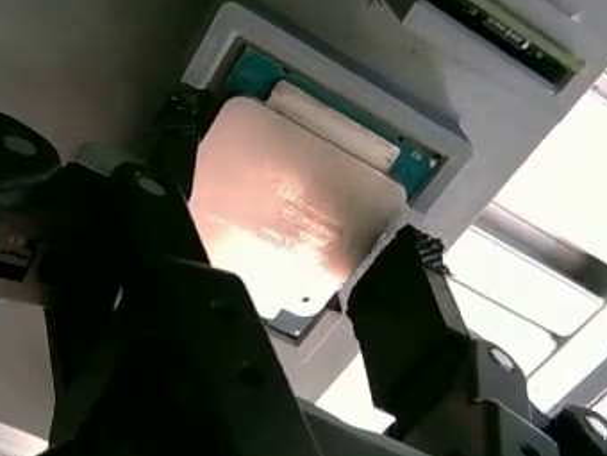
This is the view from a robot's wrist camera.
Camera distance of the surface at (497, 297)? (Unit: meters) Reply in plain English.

From the viewpoint of this photo, the surface at (497, 297) is 0.187 meters away.

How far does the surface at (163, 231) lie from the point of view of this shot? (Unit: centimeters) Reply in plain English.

The depth of the surface at (163, 231) is 10.0 centimeters.

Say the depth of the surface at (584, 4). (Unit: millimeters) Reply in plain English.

Relative to the camera, the surface at (584, 4) sits at a depth of 143 millimeters.

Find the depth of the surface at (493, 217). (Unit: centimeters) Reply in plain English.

Along the camera's viewing axis, the surface at (493, 217) is 17.5 centimeters out.

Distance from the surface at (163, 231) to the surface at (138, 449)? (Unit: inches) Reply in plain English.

From the surface at (138, 449) to the surface at (163, 231) it is 1.4 inches.

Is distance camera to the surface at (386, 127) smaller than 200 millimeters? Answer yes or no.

yes

